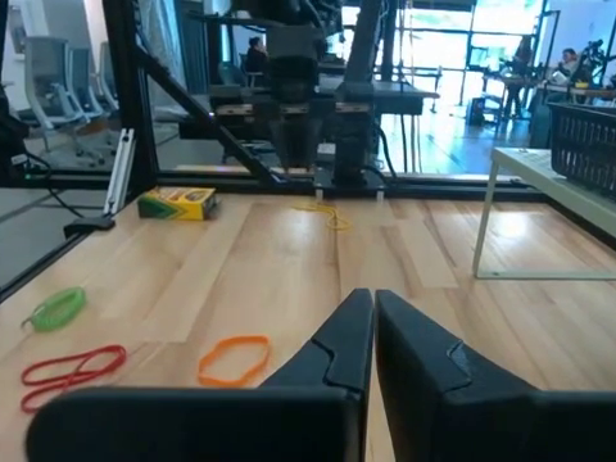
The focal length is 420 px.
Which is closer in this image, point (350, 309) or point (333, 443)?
point (333, 443)

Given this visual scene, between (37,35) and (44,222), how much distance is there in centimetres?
367.8

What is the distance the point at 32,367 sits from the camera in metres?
0.341

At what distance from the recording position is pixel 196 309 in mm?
415

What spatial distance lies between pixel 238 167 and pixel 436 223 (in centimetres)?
41.1

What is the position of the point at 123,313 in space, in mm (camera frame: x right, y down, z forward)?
(-176, 80, 411)

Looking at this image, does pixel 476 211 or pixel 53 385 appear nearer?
pixel 53 385

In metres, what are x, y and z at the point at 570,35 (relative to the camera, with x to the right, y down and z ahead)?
(2.238, -1.671, 3.366)

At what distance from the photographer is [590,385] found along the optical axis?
0.315 metres

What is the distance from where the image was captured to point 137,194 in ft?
2.434

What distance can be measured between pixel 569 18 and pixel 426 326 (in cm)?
434.0

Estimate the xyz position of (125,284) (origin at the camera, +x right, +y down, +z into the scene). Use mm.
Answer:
(-196, 57, 462)

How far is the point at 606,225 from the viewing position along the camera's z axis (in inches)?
9.69

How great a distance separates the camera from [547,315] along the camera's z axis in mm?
407

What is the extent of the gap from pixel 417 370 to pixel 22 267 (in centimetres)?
56.2

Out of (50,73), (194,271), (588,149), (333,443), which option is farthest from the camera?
(50,73)

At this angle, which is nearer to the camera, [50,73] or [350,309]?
[350,309]

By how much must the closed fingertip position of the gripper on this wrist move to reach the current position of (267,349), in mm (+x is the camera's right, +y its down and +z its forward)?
(-53, 83, 253)

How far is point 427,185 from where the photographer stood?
78.1cm

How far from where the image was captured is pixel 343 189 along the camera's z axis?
725mm

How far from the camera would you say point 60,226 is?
0.634 metres

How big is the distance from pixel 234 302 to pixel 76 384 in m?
0.152

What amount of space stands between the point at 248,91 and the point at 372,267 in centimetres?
24.6

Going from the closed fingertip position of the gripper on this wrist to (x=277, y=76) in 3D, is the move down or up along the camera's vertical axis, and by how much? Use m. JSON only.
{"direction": "up", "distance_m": 0.185}

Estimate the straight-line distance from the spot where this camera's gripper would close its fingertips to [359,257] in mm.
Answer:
420

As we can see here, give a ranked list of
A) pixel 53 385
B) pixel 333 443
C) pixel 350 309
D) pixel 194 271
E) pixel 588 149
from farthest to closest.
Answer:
1. pixel 194 271
2. pixel 53 385
3. pixel 588 149
4. pixel 350 309
5. pixel 333 443

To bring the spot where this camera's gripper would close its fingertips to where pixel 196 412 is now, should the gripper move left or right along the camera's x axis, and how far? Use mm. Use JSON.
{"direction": "left", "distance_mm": 29}
